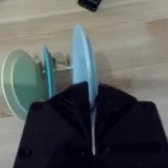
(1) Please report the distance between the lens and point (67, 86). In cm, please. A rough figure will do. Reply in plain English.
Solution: The distance between the lens and point (67, 86) is 42 cm.
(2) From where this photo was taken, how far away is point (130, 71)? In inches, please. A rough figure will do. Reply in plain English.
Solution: The estimated depth of point (130, 71) from the camera is 17 in.
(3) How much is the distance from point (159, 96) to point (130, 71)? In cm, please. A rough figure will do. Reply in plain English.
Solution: distance from point (159, 96) to point (130, 71) is roughly 7 cm
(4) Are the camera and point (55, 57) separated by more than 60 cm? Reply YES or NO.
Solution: NO
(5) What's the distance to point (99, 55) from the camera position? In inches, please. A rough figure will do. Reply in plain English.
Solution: The camera sees point (99, 55) at a depth of 17 in.
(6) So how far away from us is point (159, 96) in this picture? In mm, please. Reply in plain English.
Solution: From the lens, point (159, 96) is about 428 mm away.
